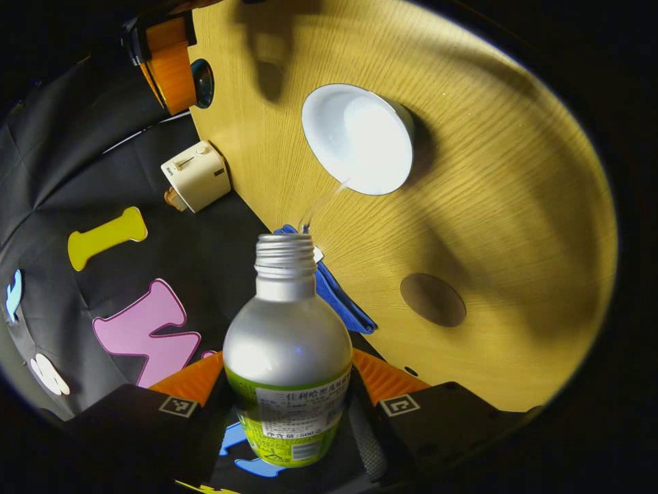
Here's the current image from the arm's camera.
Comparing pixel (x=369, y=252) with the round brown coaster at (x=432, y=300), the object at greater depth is pixel (x=369, y=252).
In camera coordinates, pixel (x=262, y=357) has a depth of 75mm.
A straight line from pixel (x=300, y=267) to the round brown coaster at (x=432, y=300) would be 236mm long.
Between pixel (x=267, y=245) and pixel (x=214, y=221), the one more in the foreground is pixel (x=267, y=245).
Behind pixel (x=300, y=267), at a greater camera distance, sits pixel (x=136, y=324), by 239mm.
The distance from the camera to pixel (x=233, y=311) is 466mm.
